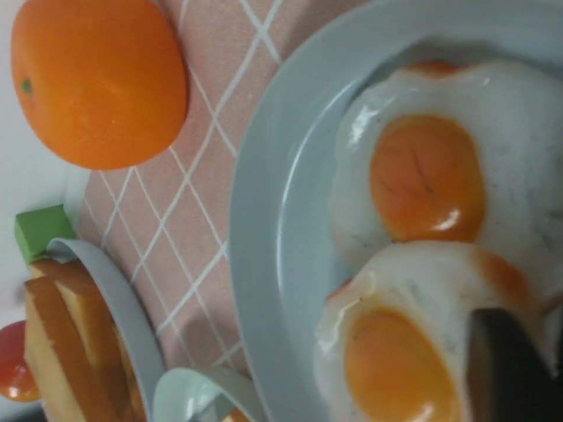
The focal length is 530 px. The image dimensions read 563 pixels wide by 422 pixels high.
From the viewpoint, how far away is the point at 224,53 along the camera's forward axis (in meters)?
0.200

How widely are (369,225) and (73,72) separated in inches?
5.02

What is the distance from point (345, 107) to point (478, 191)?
4.9 cm

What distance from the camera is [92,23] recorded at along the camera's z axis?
208mm

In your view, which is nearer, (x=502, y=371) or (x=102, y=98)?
(x=502, y=371)

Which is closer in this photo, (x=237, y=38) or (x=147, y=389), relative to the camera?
(x=237, y=38)

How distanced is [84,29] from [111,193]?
0.444ft

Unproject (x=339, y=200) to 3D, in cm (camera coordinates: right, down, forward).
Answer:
(1.7, -0.3, 15.7)

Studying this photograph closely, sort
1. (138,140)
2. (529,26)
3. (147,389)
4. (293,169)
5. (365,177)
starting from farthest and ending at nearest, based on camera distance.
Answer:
(147,389) > (138,140) > (293,169) > (365,177) > (529,26)

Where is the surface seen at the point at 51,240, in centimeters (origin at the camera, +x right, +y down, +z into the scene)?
(-16.3, 2.1, 39.6)

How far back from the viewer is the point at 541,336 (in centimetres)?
10.9

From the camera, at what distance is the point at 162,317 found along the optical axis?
317 millimetres

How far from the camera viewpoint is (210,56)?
0.208 m

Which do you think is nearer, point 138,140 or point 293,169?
point 293,169

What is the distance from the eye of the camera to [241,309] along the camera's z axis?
8.08 inches

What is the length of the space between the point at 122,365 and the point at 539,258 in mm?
304

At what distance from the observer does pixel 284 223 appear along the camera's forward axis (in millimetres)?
190

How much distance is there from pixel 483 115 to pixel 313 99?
0.055 metres

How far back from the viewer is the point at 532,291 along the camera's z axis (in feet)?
0.370

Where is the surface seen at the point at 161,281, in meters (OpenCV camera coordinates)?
(-0.066, 0.039, 0.302)

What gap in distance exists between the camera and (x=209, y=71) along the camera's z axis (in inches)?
8.31

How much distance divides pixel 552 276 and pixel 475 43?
2.10 inches

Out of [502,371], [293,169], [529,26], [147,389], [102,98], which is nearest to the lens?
[502,371]
